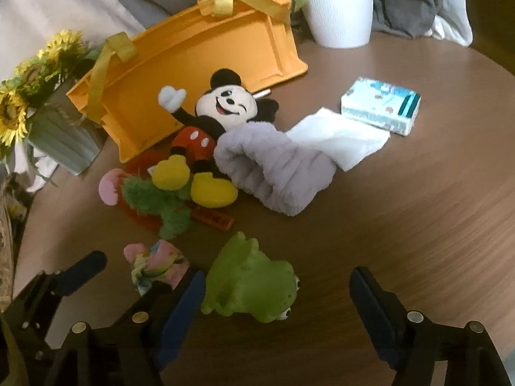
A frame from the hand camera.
Please state whether the Mickey Mouse plush is down or up from the lilac cloth located at (284, 174) in the image frame.
up
is the lilac cloth located at (284, 174) less than 3 in across
yes
The white cloth located at (346, 140) stays where it is. Does the Mickey Mouse plush need to be moved left or right to reach it?
right
